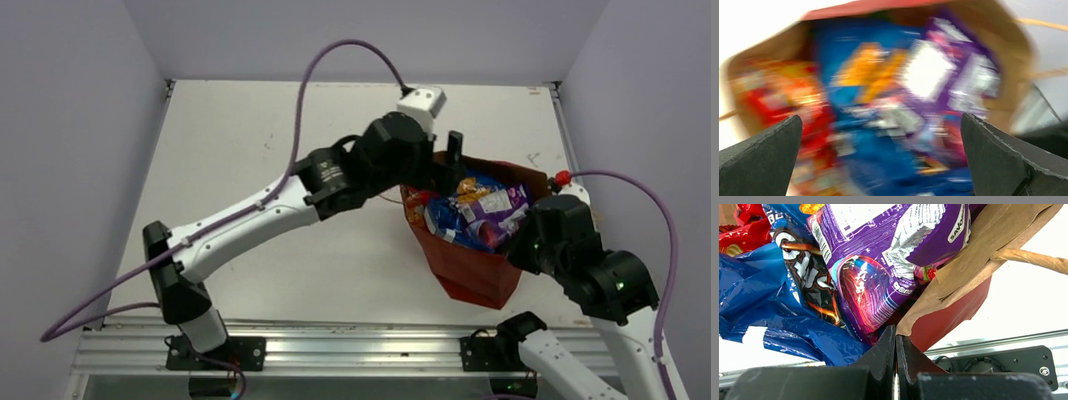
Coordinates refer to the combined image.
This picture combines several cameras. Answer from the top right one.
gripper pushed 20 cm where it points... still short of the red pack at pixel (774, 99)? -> no
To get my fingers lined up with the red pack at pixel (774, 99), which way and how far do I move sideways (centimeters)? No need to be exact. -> left: 10
